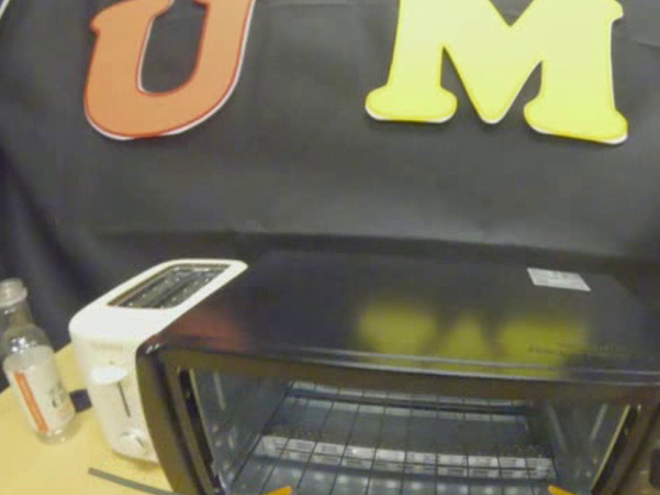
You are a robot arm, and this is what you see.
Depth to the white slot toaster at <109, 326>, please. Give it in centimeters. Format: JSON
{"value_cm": 34}

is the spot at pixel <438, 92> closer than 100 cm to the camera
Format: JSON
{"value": true}

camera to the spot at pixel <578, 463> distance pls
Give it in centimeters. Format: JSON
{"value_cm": 23}

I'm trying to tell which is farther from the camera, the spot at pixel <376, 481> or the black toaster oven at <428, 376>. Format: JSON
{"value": "spot at pixel <376, 481>"}

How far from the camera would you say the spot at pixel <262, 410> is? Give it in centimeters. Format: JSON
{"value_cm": 34}

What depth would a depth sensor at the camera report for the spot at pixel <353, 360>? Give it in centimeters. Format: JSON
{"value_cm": 20}

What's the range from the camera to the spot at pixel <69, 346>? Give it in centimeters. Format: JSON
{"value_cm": 63}

